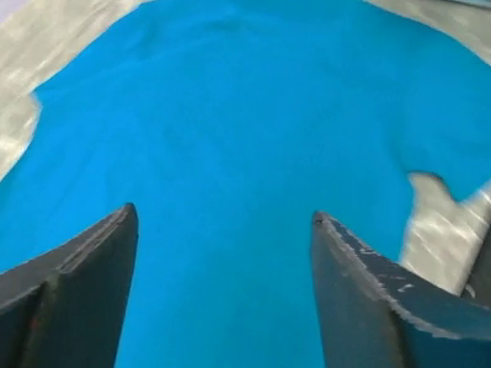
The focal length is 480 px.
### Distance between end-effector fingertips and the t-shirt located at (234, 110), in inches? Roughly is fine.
16 in

